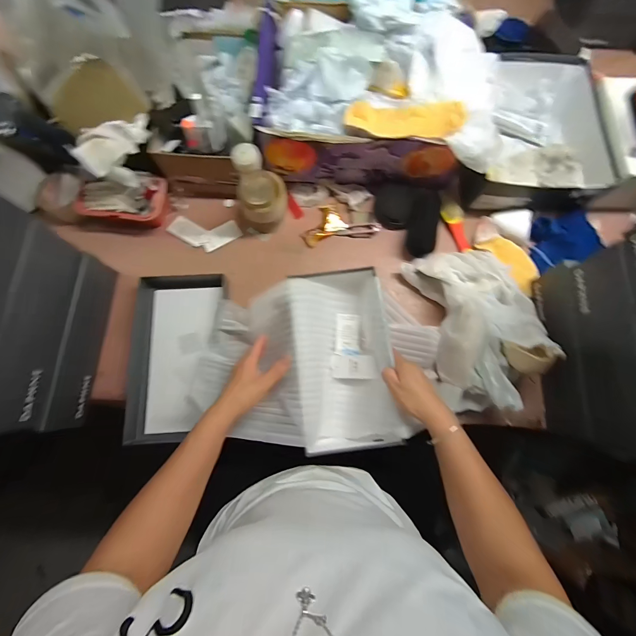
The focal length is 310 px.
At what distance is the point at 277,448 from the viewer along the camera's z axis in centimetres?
52.0

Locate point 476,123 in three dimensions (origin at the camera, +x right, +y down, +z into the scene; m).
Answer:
(0.270, -0.330, 0.525)

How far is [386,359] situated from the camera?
1.674ft

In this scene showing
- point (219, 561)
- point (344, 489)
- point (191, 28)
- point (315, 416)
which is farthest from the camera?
point (191, 28)

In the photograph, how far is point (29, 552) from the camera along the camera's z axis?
4.091ft

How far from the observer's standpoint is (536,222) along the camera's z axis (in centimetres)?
64.2

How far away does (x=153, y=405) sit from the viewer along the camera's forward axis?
1.867 ft

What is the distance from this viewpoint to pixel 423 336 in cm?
57.3

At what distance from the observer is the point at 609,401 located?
0.451m

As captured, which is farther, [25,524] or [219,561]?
[25,524]

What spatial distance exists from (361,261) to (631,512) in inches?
42.43

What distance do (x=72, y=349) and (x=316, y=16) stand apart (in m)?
0.768

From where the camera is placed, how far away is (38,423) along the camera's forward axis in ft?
1.520

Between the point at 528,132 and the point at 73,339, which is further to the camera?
the point at 528,132

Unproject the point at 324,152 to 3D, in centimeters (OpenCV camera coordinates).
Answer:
(1.1, -31.1, 57.9)

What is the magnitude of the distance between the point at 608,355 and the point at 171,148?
2.637 feet

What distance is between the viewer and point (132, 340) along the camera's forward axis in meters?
0.582

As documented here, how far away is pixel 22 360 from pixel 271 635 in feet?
1.592

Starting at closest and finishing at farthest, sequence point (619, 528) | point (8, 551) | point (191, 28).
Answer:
point (191, 28) → point (619, 528) → point (8, 551)

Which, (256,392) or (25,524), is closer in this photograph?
(256,392)

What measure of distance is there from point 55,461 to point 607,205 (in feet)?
6.786

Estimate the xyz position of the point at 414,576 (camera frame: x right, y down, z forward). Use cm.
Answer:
(7.5, 20.1, 24.0)

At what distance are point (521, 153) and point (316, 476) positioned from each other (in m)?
0.741
